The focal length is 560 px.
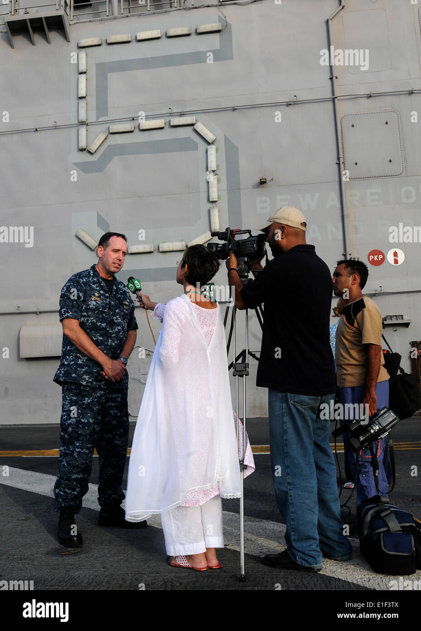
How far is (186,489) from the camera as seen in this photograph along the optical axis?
10.7ft

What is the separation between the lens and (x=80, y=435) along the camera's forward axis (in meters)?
4.10

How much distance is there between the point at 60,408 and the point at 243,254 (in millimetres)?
11952

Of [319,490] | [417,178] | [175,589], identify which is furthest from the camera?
[417,178]

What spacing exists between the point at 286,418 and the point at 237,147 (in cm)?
1269

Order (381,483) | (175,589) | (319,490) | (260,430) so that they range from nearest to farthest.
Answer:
(175,589), (319,490), (381,483), (260,430)

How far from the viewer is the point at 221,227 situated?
14836 mm

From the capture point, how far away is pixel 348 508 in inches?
173

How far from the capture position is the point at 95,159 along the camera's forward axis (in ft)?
50.2

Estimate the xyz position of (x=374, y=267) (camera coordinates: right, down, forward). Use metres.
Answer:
(4.16, -1.23, 14.31)

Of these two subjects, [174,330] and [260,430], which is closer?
[174,330]

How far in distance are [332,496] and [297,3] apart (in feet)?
49.4

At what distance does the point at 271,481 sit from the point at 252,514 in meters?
1.33

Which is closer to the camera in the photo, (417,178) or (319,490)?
(319,490)

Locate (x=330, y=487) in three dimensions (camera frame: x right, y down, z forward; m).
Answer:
(0.74, 1.06, 3.49)

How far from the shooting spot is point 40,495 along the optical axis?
5.40 meters

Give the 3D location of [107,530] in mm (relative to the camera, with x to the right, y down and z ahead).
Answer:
(-779, 1632, 4277)

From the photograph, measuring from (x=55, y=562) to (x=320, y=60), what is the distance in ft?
48.0

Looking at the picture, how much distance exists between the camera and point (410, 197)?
1433 cm

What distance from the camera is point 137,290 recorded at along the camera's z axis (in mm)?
4312

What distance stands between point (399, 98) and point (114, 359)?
13082mm

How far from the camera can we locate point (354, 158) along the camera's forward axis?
1456 centimetres

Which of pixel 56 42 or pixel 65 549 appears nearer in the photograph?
pixel 65 549
